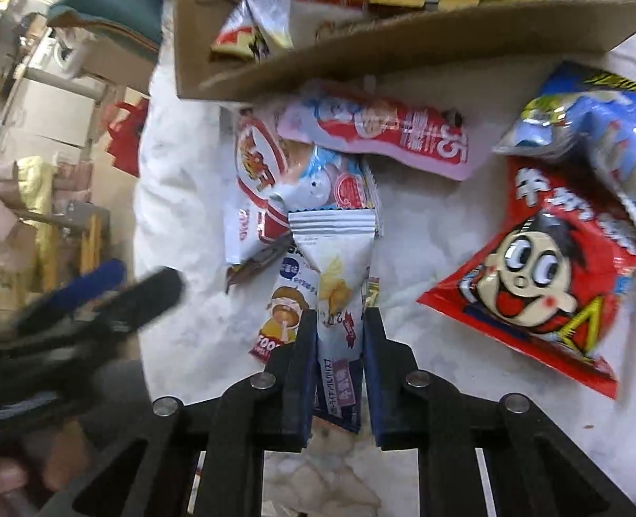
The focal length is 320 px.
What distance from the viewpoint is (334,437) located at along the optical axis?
189 millimetres

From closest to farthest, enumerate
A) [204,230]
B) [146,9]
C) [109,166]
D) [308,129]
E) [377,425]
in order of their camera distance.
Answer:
[377,425] → [308,129] → [204,230] → [146,9] → [109,166]

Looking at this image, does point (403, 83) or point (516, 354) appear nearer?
point (516, 354)

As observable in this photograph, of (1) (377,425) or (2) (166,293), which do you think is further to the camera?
(2) (166,293)

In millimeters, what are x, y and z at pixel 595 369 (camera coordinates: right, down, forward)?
(112, 49, 90)

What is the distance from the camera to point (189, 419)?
0.231 feet

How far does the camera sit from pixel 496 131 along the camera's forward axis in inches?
6.16

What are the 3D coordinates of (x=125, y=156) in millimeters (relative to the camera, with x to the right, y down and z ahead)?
(-638, -320, 887)

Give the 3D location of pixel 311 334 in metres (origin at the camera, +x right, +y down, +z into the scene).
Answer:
(-0.002, 0.025, 0.103)

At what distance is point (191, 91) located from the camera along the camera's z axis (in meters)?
0.167

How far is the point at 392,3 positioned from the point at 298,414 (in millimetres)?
215

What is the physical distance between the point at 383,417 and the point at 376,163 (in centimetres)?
16.1

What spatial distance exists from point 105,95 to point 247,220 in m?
2.827

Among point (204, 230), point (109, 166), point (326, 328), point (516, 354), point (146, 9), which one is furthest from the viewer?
point (109, 166)

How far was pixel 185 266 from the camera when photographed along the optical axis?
28.9 cm

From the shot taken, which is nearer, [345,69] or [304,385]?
[304,385]

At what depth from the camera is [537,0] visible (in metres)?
0.073

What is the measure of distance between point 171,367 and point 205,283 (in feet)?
0.331

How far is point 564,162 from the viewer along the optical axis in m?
0.106

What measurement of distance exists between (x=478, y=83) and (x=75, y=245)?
6.082 feet

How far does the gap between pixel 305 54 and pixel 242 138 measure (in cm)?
8.1

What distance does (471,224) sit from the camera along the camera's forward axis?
6.42 inches

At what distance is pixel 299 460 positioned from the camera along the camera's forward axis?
20.1 centimetres
